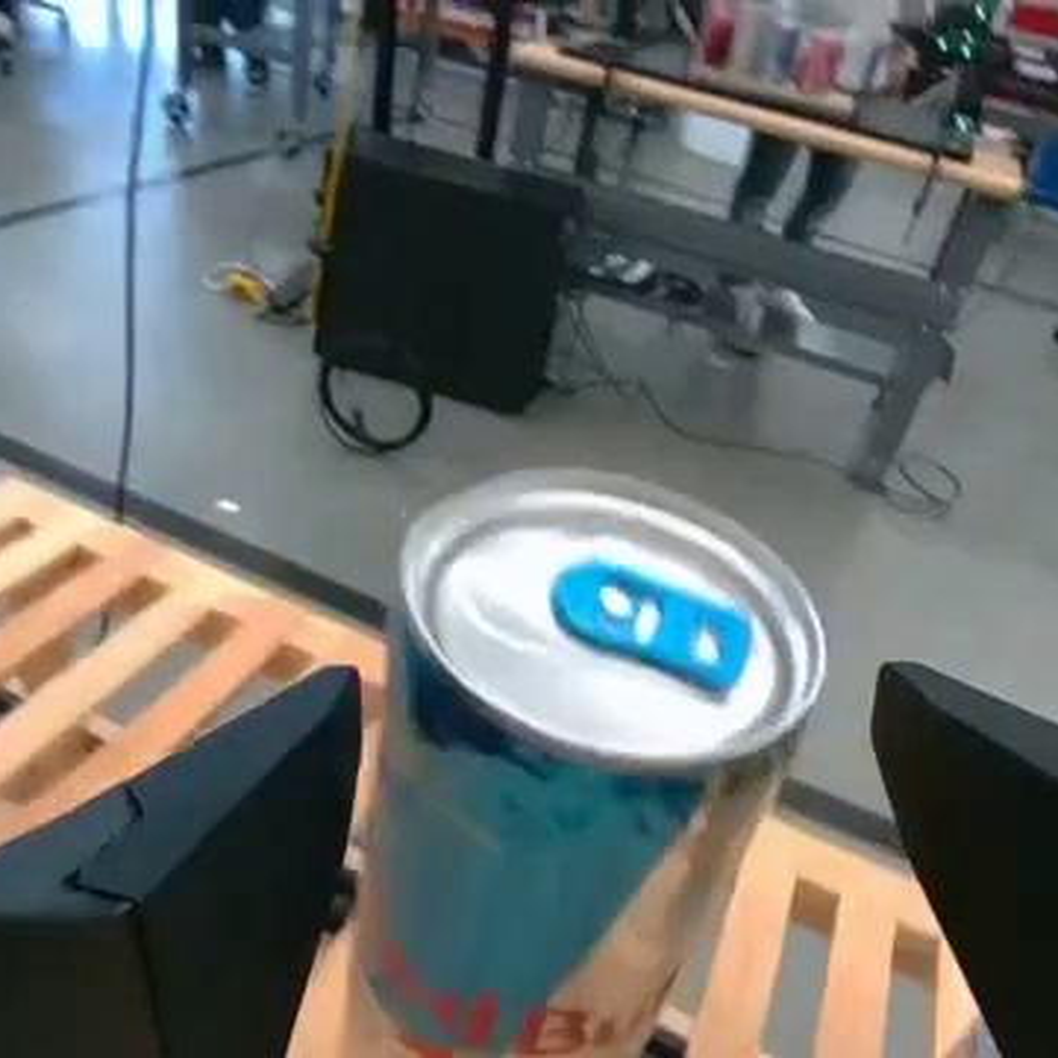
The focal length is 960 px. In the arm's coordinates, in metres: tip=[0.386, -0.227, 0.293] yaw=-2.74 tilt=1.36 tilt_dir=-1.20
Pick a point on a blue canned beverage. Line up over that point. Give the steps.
Blue canned beverage: at (609, 656)
Where the gripper would land: (632, 697)
Offset right in the picture ≈ -0.003 m
Offset up in the picture ≈ 0.004 m
Picture right, in the arm's axes = (cos(yaw), sin(yaw)) = (cos(-2.74), sin(-2.74)) = (-0.920, -0.391)
Picture up, in the arm's axes = (-sin(yaw), cos(yaw)) = (0.391, -0.920)
Move = offset right × picture right + offset up × picture up = -0.003 × (-0.920, -0.391) + 0.004 × (0.391, -0.920) = (0.004, -0.003) m
Target = tip + move = (0.386, -0.227) + (0.004, -0.003) = (0.390, -0.230) m
Distance to move = √(0.004² + (-0.003)²) = 0.005 m
Lined up to begin with (within 0.02 m)? 0.005 < 0.02, so yes
